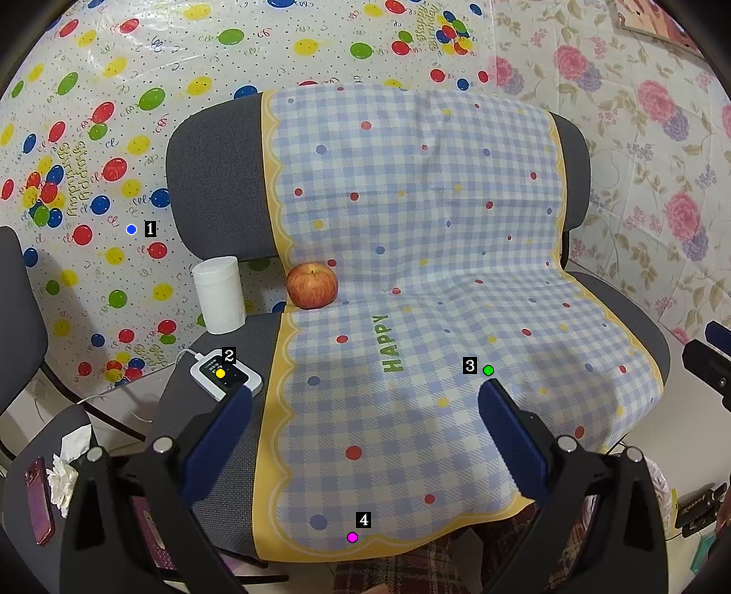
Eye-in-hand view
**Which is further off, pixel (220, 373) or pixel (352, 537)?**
Pixel (220, 373).

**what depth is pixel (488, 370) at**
~11.8 in.

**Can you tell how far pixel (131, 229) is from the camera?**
~15.3 in.

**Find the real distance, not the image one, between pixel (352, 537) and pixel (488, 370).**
~9.1 in.

